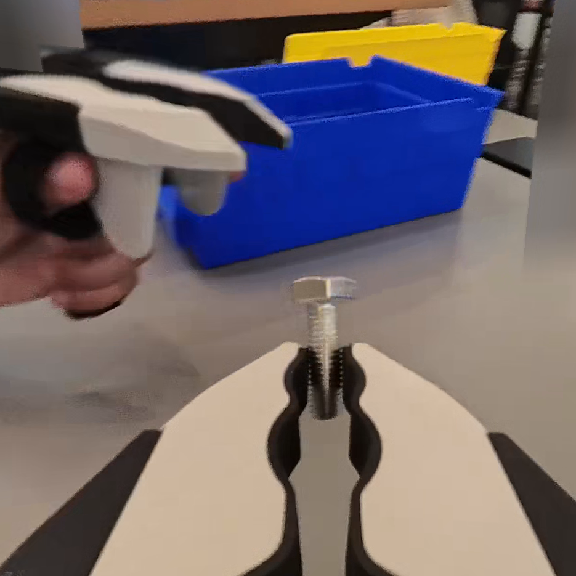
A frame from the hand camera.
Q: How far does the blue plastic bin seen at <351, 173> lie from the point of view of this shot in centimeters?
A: Roughly 42.8 cm
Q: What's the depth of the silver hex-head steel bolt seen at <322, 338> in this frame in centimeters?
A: Roughly 12.9 cm
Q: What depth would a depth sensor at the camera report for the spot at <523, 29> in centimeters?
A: Roughly 410.2 cm
